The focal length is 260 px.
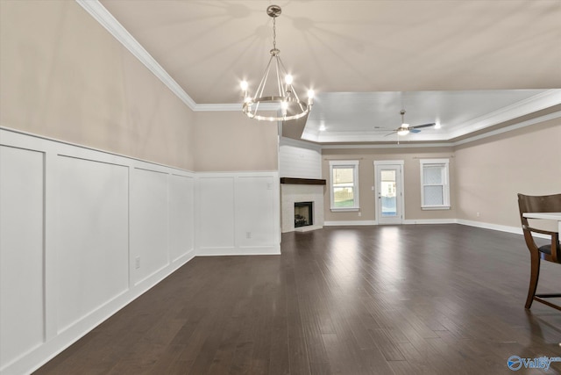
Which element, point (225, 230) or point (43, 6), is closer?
point (43, 6)

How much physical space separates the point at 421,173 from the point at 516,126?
293 cm

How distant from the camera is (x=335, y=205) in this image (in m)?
9.00

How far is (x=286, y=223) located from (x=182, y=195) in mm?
3906

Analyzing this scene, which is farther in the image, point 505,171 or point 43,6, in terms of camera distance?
point 505,171

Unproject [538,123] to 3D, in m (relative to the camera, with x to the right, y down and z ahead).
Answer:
(5.87, -1.45, 5.93)

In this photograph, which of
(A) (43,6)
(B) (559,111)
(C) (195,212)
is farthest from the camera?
(B) (559,111)

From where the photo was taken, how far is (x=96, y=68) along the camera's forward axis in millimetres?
2234

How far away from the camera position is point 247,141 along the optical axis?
4707mm

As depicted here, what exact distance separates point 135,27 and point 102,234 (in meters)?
1.99

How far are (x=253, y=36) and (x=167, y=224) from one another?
253 cm

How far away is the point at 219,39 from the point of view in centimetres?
277

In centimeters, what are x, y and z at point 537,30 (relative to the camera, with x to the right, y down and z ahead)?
(269, -164, 273)

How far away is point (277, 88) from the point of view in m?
4.11

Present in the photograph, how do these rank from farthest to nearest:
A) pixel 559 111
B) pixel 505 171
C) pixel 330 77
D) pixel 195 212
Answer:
pixel 505 171 > pixel 559 111 > pixel 195 212 > pixel 330 77

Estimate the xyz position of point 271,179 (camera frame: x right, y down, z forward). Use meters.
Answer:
(-0.17, -0.14, 4.68)

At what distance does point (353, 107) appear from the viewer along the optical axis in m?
5.77

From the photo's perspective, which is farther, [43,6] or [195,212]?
[195,212]

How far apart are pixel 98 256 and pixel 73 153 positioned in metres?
0.88

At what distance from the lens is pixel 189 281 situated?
3.24 m

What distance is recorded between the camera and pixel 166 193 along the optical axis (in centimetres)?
352

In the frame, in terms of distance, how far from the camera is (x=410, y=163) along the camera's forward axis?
902 centimetres

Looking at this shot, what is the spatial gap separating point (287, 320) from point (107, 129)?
7.61 ft
